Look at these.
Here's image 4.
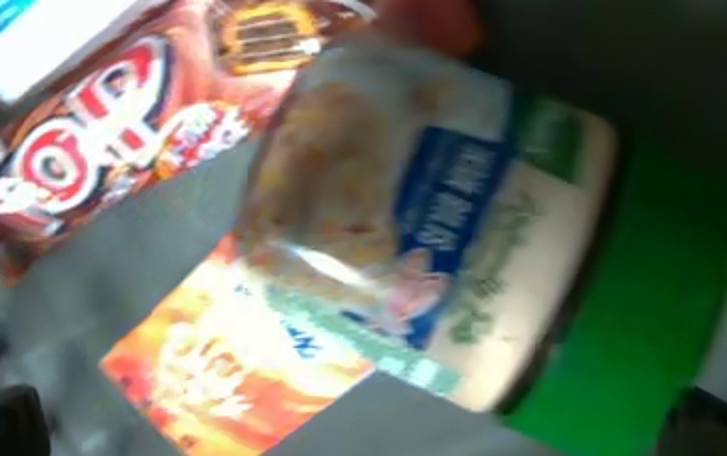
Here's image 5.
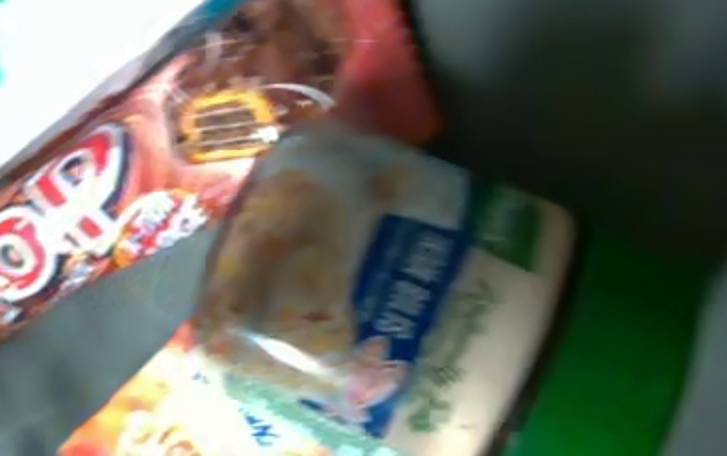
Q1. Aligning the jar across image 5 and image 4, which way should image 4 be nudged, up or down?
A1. down

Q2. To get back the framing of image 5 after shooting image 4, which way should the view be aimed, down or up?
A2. up

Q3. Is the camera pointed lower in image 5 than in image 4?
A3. no

